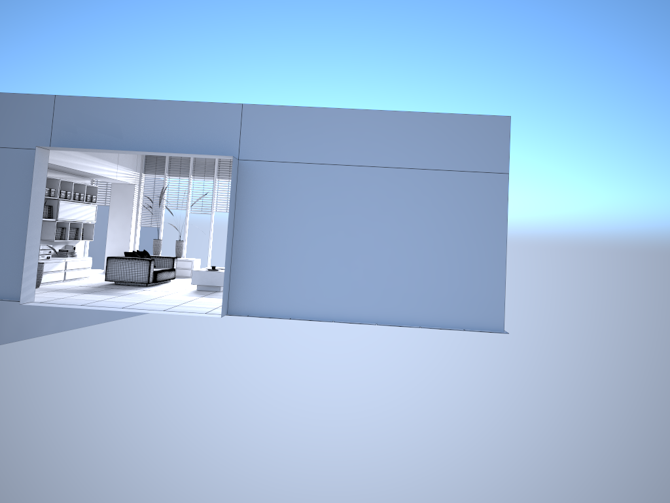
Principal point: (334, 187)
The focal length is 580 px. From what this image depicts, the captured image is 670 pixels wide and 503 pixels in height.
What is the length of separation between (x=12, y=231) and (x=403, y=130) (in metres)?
5.92

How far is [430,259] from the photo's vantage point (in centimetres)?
816

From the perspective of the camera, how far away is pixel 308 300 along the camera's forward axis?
26.9ft

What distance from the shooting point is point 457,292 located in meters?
8.10

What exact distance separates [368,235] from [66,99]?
4935mm

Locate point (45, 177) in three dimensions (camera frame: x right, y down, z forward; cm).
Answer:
(-426, -15, 849)

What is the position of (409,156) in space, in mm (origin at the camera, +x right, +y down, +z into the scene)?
(1080, -438, 8310)

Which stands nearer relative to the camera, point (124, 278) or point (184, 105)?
point (184, 105)

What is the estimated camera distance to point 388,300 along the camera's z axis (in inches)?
320

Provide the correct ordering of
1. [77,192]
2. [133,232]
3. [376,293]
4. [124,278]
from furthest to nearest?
[133,232], [77,192], [124,278], [376,293]

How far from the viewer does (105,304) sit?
27.7 ft

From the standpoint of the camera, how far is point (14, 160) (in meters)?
8.57

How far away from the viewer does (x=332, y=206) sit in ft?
27.2

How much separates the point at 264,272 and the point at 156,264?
5296mm

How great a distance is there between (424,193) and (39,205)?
18.3 ft

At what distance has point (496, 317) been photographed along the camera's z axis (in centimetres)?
805

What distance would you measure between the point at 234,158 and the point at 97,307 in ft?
9.40

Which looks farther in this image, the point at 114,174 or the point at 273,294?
the point at 114,174

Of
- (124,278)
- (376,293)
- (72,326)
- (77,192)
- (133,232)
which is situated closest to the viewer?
(376,293)

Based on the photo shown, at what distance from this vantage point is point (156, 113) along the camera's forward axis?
854 cm

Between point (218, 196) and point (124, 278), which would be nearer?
point (124, 278)

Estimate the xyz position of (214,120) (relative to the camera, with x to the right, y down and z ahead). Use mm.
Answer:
(-1768, -978, 8490)

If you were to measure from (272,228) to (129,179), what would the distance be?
719 cm
